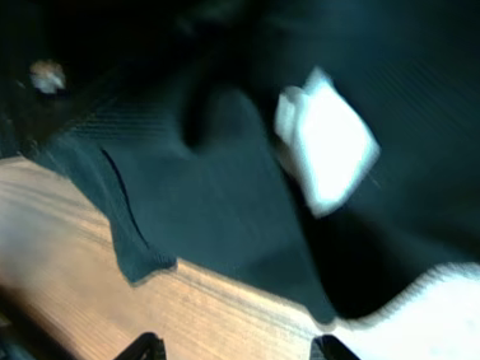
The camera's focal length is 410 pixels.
Operator: Hey, how wide's the white tag located at (334, 149)?
Robot: approximately 2.8 centimetres
Operator: Tell me the distance from the camera to the white tag located at (334, 149).
Robot: approximately 13.6 centimetres
Operator: The length of the white tag located at (334, 149) is what?
Robot: approximately 4.0 centimetres
